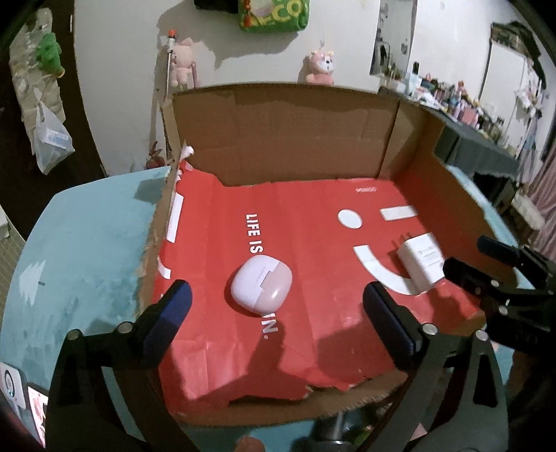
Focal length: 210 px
distance from camera to pixel column 346, row 333 (cm)? No need to be exact. Answer: 16
Pixel column 378, row 218 is how far from the camera (cm)? No need to be exact. Answer: 27
Based on this photo, what's the distance between pixel column 281, row 267 and pixel column 264, row 220 (cm)? No need to be exact. Answer: 8
Pixel column 236, row 64 — depth (cm)? No need to be exact. Answer: 89
What's nearer the camera in this picture, pixel column 281, row 267 or pixel column 300, row 47? Answer: pixel column 281, row 267
What is the range offset of pixel column 264, row 220 behind pixel column 416, row 344 (cm)? No need to be exact. Answer: 19
How long would a straight line from pixel column 300, row 47 to pixel column 378, row 218 be (cm)? No need to be exact. Answer: 110
